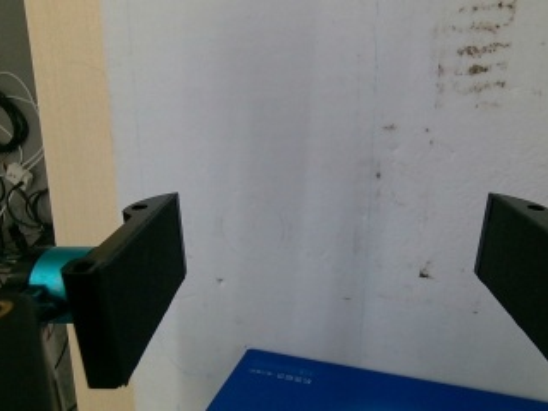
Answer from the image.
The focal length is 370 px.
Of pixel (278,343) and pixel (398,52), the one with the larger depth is pixel (278,343).
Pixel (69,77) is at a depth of 0.328 meters.
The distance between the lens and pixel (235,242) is 0.287 meters.
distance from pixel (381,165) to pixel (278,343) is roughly 0.160 meters
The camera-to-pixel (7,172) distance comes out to 1.214 meters.
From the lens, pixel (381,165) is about 0.242 meters away.
